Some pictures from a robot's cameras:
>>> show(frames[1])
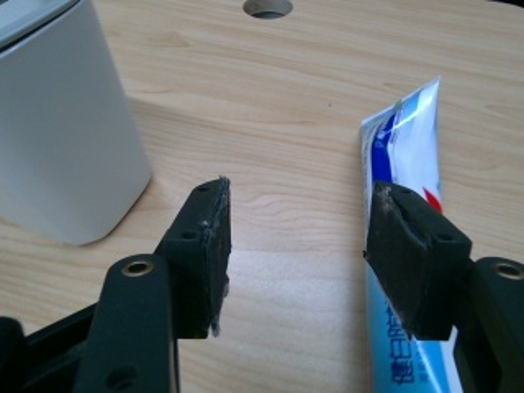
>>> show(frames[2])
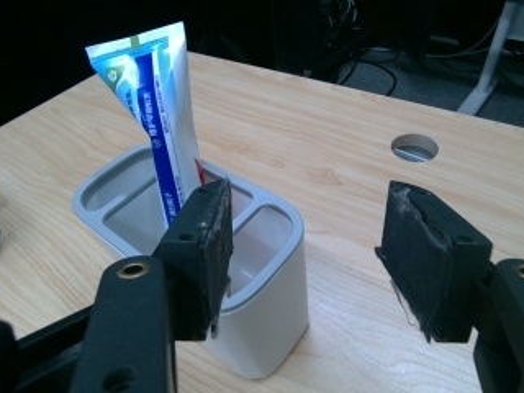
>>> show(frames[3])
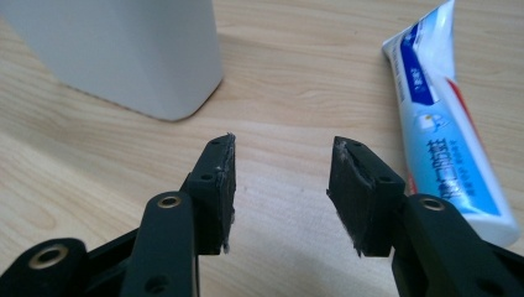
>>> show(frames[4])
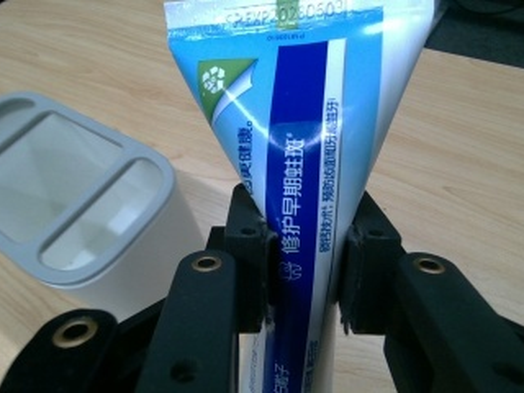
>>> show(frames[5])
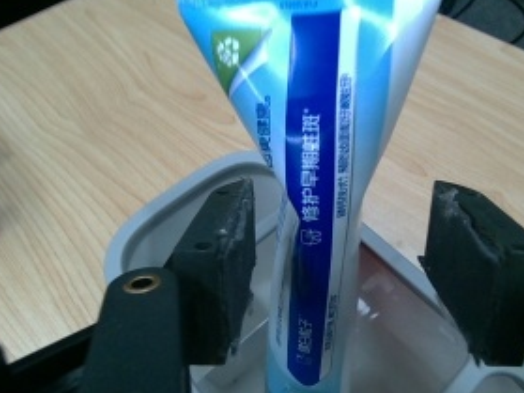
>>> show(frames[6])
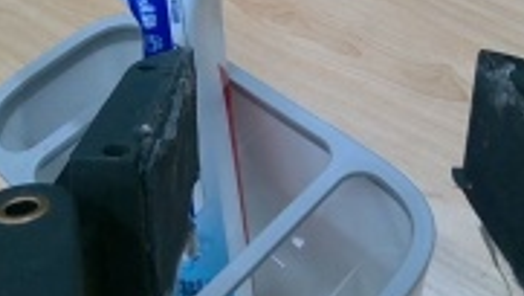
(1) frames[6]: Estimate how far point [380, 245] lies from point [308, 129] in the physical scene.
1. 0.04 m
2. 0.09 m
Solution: 1
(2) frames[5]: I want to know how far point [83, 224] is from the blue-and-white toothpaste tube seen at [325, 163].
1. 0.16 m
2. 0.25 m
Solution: 2
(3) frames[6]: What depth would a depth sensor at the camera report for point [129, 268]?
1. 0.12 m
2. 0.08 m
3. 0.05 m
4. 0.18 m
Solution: 2
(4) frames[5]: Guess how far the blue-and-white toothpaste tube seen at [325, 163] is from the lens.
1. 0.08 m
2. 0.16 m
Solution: 1
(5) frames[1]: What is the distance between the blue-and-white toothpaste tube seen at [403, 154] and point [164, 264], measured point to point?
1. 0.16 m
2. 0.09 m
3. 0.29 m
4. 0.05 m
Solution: 1
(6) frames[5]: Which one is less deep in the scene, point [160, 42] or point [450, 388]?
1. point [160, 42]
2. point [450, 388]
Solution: 2
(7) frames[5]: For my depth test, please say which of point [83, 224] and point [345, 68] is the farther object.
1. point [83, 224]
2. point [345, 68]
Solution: 1
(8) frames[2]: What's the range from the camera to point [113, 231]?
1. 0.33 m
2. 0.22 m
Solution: 2
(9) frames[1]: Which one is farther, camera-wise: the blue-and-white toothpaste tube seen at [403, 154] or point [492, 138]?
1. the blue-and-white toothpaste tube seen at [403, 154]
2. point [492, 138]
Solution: 2
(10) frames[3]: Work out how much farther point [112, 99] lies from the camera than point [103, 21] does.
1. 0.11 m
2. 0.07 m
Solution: 2
